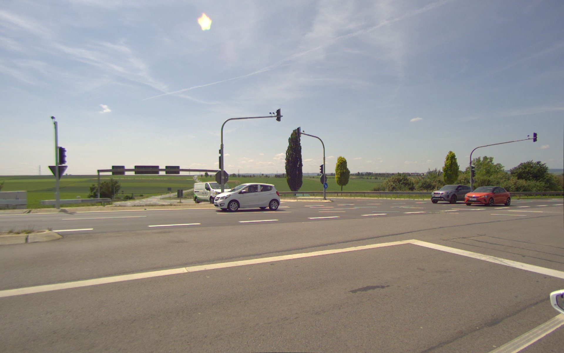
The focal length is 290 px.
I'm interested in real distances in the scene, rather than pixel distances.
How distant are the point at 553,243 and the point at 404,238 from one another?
3.67 m

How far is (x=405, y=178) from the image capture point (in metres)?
51.3

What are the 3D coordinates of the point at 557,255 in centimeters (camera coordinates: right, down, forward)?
(572, 154, 605)

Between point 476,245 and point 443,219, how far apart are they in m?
4.64

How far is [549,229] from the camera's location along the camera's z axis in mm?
9264

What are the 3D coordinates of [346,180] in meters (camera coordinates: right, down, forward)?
(9.50, 0.32, 44.10)

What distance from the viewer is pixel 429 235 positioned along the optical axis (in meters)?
7.82

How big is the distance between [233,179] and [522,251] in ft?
179

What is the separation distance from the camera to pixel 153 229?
794cm

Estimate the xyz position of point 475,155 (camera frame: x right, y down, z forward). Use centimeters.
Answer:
(4404, -509, 6653)

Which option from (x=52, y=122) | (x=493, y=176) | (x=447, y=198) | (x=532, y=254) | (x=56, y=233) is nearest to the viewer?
(x=532, y=254)

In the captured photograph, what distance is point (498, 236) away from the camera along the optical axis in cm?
791

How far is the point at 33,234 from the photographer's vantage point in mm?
6265

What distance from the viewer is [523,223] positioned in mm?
10341

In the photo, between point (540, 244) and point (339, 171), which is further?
point (339, 171)

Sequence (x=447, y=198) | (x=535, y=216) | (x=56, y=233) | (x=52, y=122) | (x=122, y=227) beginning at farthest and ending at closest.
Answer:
1. (x=447, y=198)
2. (x=52, y=122)
3. (x=535, y=216)
4. (x=122, y=227)
5. (x=56, y=233)

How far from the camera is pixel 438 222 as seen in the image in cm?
1033

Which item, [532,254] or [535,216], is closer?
[532,254]

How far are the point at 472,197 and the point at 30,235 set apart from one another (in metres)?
25.8

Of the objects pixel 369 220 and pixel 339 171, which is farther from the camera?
pixel 339 171

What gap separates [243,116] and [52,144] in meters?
10.7

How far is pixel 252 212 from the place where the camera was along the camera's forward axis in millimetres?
13735

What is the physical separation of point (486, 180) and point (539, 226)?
4600 cm
